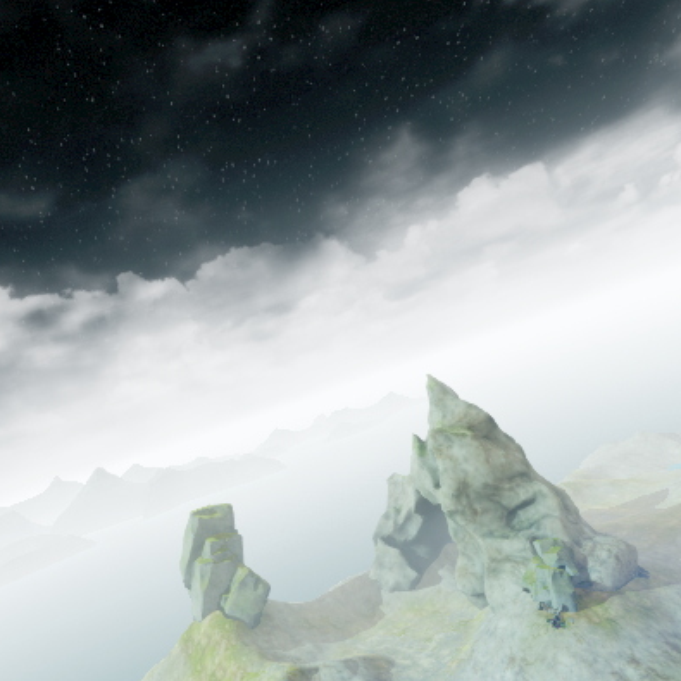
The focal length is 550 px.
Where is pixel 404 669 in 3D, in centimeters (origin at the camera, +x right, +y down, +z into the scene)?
(731, 3883, 6286)

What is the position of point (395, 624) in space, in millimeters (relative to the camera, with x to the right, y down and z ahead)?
(7550, 40299, 75791)

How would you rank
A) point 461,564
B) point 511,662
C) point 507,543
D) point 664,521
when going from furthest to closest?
point 664,521, point 461,564, point 507,543, point 511,662

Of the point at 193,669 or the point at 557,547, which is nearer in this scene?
the point at 557,547

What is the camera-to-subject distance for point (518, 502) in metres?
69.9

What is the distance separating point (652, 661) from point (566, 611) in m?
8.12

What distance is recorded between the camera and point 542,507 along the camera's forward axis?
228ft

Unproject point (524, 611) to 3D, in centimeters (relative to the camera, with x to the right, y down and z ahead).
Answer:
(1968, 2945, 5932)

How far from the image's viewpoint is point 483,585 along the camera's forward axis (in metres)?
68.7

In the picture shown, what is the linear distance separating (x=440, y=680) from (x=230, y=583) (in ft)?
106

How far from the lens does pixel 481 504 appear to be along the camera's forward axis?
70.1 meters

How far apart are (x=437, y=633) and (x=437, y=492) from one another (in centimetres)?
1804

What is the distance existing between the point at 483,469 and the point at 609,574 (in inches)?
683

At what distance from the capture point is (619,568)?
6253cm

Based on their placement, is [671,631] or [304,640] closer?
[671,631]

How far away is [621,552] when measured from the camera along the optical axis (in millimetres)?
63910

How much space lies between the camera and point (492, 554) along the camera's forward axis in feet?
217

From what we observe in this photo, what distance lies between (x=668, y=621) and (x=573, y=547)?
1095 cm

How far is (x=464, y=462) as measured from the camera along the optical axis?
71.1 m

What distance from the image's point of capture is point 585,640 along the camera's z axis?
5438cm

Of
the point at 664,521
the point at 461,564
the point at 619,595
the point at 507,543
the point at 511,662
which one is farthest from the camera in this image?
the point at 664,521

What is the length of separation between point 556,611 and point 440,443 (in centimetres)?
2281

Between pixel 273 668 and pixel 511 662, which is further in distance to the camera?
pixel 273 668
